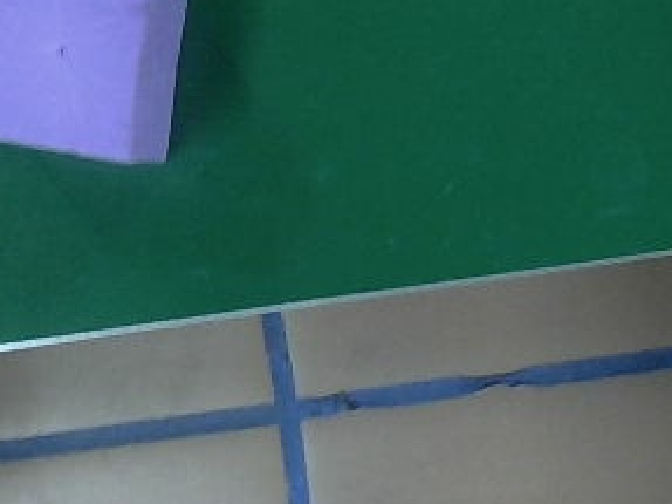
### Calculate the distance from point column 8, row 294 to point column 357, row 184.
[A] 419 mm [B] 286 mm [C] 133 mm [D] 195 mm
C

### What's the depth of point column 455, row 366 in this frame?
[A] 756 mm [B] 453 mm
B

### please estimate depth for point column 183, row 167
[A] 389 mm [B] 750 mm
A

